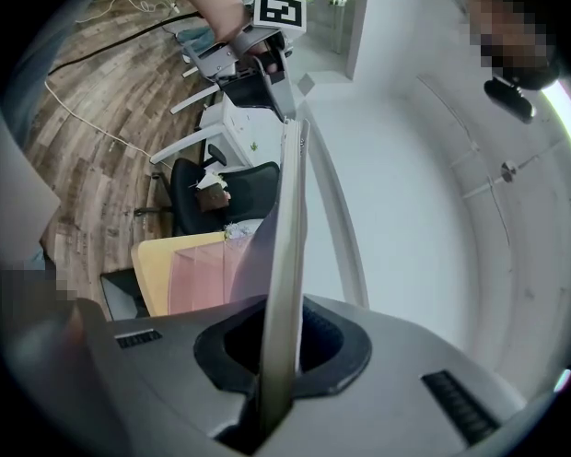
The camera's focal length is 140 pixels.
How far back from the lens is the surface at (227,218)?
[A] 232.9 cm
[B] 112.6 cm
[B] 112.6 cm
Range to the surface at (312,171)?
[A] 132.0 cm
[B] 64.3 cm
[C] 15.2 cm
[D] 31.3 cm
[A] 132.0 cm
Looking at this photo, what's the depth of the surface at (338,258)?
[A] 116.1 cm
[B] 244.5 cm
[A] 116.1 cm
Report the depth value at the organizer at (207,273).
[A] 13.8 cm
[B] 19.6 cm
[C] 9.8 cm
[D] 27.7 cm
[D] 27.7 cm
What's the as-the-crow-flies distance from the organizer at (207,273) to the surface at (331,146)?
[A] 142.3 cm
[B] 304.7 cm
[C] 1397.1 cm
[D] 652.4 cm
[A] 142.3 cm
